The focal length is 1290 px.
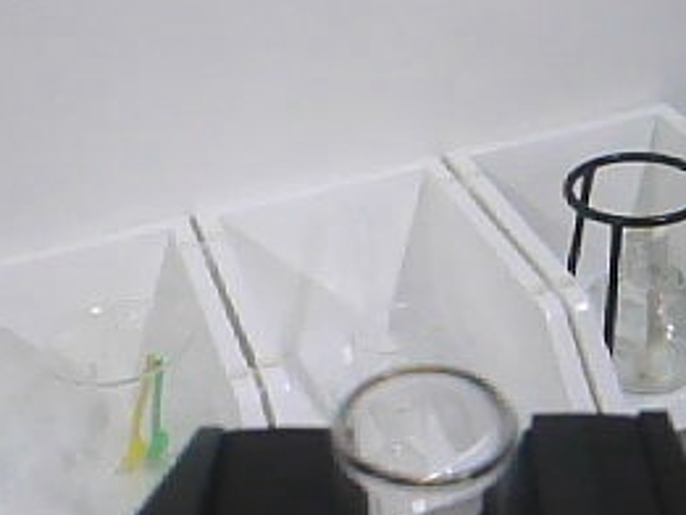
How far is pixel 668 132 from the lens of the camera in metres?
0.801

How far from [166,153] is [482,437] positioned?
0.649m

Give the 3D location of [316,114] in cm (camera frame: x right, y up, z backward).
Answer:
(-1.5, 8.4, -75.9)

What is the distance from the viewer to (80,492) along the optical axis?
72.3 cm

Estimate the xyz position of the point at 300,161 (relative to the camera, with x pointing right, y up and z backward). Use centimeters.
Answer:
(-2.5, 5.7, -77.1)

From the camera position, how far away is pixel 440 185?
2.535 feet

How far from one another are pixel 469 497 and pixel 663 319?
0.662 metres

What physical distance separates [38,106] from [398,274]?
24.2 centimetres

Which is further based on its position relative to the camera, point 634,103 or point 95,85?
point 634,103

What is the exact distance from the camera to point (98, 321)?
0.757 metres

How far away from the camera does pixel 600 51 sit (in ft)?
2.610

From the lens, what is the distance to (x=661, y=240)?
71.6 cm

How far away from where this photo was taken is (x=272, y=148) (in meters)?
0.761

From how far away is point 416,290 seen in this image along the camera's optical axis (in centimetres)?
80.3

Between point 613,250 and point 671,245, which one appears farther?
point 671,245

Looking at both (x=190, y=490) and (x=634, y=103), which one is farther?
(x=634, y=103)

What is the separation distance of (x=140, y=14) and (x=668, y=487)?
630 mm

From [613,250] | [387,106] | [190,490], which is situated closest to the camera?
[190,490]

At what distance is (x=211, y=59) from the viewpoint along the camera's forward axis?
2.373ft

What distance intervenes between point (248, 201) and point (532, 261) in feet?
0.608

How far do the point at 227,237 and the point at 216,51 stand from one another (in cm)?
11.2

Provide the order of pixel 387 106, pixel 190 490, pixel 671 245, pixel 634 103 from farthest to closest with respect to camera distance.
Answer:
pixel 634 103
pixel 387 106
pixel 671 245
pixel 190 490

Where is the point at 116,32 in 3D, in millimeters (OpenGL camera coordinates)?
(-121, 121, -701)
